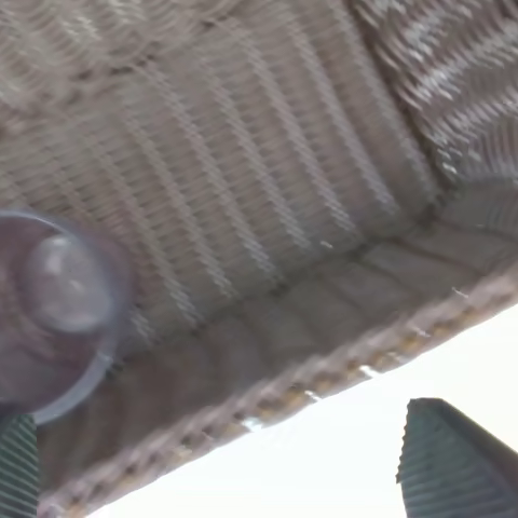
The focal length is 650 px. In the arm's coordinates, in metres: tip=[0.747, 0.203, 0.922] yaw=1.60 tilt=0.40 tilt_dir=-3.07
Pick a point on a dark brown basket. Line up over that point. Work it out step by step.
Dark brown basket: pixel (278, 183)
Where the gripper would land: (212, 330)
Offset right in the image ~ 0.031 m
Offset up in the image ~ 0.066 m
Image right, in the arm's axes = (cos(yaw), sin(yaw)) = (cos(1.60), sin(1.60)) = (-0.029, 1.000)
Image up, in the arm's axes = (-sin(yaw), cos(yaw)) = (-1.000, -0.029)
Move = offset right * image right + offset up * image up = 0.031 * (-0.029, 1.000) + 0.066 * (-1.000, -0.029) = (-0.067, 0.029) m
Goal = tip + move = (0.747, 0.203) + (-0.067, 0.029) = (0.680, 0.232) m
Distance to move = sqrt((-0.067)**2 + 0.029**2) = 0.073 m
Lined up already (within 0.02 m)? 0.073 >= 0.02, so no
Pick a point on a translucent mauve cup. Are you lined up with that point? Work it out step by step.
Translucent mauve cup: pixel (8, 312)
Where the gripper would land: (212, 330)
Offset right in the image ~ -0.094 m
Offset up in the image ~ 0.009 m
Image right, in the arm's axes = (cos(yaw), sin(yaw)) = (cos(1.60), sin(1.60)) = (-0.029, 1.000)
Image up, in the arm's axes = (-sin(yaw), cos(yaw)) = (-1.000, -0.029)
Move = offset right * image right + offset up * image up = -0.094 * (-0.029, 1.000) + 0.009 * (-1.000, -0.029) = (-0.006, -0.094) m
Goal = tip + move = (0.747, 0.203) + (-0.006, -0.094) = (0.741, 0.109) m
Distance to move = sqrt((-0.006)**2 + (-0.094)**2) = 0.094 m
Lined up (within 0.02 m)? 0.094 >= 0.02, so no
